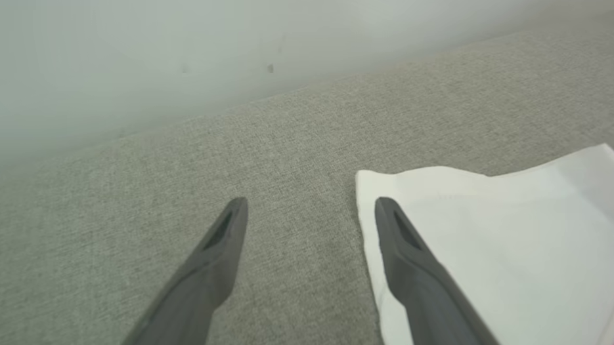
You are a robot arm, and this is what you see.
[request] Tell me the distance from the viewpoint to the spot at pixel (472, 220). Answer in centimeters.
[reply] 14.0
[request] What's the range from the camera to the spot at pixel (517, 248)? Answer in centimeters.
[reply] 13.1
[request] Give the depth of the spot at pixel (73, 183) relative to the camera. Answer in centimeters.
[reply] 16.2
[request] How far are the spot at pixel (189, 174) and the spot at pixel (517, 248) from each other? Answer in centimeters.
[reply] 15.2
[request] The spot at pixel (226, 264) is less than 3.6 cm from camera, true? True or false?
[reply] False
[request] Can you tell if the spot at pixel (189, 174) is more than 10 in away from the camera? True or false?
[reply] False
